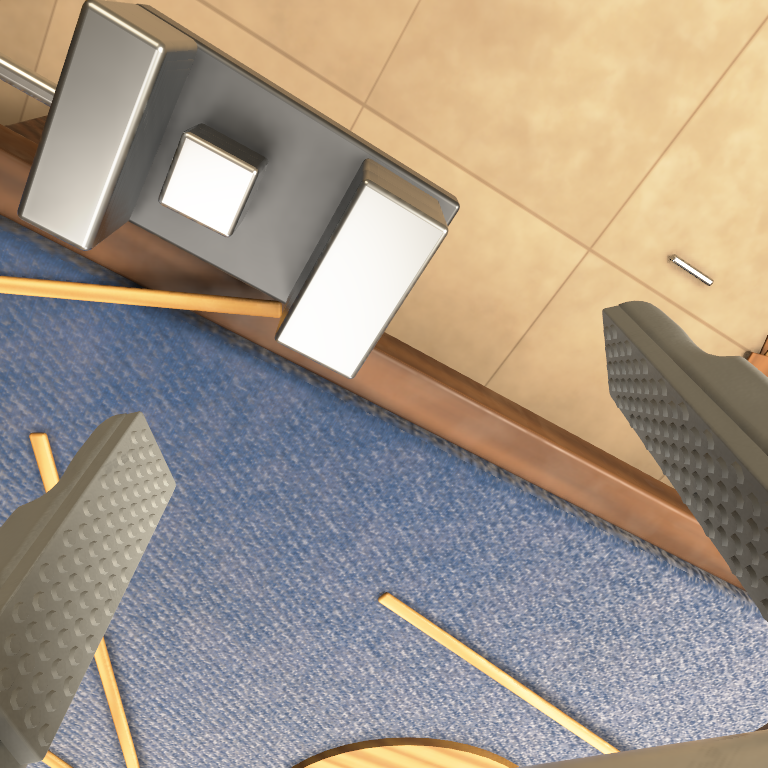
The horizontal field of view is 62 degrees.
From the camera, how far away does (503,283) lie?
4.121 feet

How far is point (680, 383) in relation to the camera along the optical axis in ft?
0.338

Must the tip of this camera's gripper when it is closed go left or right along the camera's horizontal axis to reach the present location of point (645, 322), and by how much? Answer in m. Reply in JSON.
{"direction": "right", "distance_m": 0.053}

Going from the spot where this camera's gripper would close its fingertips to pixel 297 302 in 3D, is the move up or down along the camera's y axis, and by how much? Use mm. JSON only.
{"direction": "up", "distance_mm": 55}

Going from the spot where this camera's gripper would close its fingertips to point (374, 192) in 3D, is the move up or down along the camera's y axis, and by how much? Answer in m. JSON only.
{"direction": "up", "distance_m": 0.114}

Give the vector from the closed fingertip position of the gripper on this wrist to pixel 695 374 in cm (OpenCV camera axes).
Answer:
(5.2, -0.6, -4.3)

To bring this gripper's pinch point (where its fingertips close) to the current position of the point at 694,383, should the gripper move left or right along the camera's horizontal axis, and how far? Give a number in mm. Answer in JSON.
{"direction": "right", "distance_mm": 52}

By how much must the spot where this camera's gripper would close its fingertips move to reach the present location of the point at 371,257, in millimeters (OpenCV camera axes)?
(-5, -81, 238)

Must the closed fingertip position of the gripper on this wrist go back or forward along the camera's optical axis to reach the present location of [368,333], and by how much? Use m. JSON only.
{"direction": "forward", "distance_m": 0.262}

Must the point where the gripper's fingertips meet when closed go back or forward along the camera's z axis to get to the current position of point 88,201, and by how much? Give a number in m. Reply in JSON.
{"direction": "forward", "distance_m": 0.221}

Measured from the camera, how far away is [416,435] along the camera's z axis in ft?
1.888

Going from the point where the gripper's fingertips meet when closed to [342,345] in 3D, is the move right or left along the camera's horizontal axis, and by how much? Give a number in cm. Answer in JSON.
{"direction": "left", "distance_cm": 2.5}

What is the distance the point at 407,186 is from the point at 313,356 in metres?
0.127

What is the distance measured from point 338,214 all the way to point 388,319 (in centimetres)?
7.3

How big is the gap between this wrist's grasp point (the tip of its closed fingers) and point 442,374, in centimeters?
44.0

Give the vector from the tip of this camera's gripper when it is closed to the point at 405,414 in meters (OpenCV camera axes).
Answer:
(0.022, 0.023, 0.433)

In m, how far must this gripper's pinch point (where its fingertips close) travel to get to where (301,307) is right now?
0.263

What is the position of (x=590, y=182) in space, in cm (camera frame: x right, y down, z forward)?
(37.8, -36.8, 116.4)

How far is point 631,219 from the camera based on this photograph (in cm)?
119.7

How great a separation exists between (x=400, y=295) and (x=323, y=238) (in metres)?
0.070
